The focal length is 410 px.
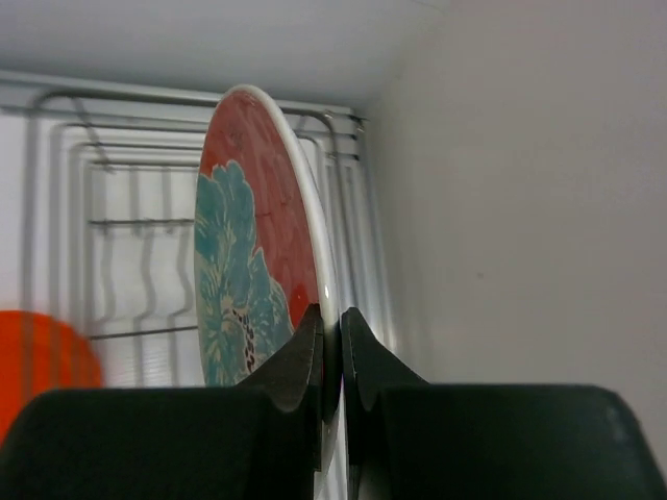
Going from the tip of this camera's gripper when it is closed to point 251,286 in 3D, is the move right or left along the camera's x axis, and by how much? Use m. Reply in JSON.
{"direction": "left", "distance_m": 0.046}

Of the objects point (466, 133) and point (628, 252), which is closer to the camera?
point (628, 252)

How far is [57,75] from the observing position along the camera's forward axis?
0.429 metres

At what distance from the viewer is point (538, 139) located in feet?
1.008

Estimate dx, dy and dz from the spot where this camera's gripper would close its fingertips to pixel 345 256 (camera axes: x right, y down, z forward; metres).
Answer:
(0.008, -0.020, 0.365)

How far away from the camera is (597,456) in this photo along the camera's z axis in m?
0.030

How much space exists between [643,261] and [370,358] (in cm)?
23.1

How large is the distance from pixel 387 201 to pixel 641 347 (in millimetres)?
327

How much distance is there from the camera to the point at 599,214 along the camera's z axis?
0.874ft

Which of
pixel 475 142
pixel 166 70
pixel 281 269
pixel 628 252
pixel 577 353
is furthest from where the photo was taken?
pixel 166 70

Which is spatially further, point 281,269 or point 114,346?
point 114,346

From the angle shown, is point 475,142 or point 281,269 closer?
point 281,269

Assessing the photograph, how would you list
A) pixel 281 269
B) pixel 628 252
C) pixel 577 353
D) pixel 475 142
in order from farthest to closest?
pixel 475 142, pixel 577 353, pixel 628 252, pixel 281 269

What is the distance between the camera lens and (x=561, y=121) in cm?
28.9

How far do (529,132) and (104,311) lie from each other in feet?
1.347

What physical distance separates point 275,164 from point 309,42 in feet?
1.073

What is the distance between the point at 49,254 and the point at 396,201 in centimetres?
37.0

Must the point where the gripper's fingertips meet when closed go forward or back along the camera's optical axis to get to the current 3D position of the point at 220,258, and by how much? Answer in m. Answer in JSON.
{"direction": "forward", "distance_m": 0.108}

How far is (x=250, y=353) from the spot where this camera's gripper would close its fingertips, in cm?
9.9

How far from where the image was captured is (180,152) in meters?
0.452

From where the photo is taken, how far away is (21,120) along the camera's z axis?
40.2 centimetres

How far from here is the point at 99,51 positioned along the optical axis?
1.374 ft

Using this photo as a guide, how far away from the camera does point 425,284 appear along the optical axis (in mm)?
453

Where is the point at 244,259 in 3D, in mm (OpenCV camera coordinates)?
(-54, 3, 228)

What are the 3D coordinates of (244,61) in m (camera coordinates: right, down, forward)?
(-0.110, -0.219, 0.462)

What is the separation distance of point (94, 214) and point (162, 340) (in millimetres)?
143

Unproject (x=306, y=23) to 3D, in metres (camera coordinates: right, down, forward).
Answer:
(-0.035, -0.239, 0.420)
